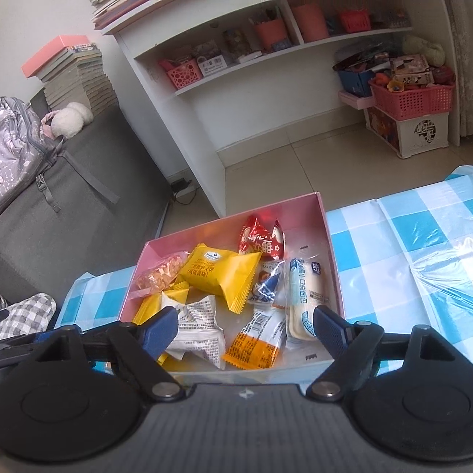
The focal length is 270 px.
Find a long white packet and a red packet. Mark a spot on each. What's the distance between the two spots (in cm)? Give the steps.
Long white packet: pixel (304, 291), depth ≈ 24.0 cm
Red packet: pixel (262, 238), depth ≈ 30.2 cm
Gap in the image plane ≈ 6.0 cm
Depth gap = 30.2 - 24.0 = 6.2 cm
Distance = √(gap in the image plane² + depth gap²) = √(6.0² + 6.2²) = 8.6 cm
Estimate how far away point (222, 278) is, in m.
0.272
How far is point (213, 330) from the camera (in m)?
0.250
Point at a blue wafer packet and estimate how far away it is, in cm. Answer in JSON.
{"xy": [269, 286], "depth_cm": 27.2}
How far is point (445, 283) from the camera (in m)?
0.210
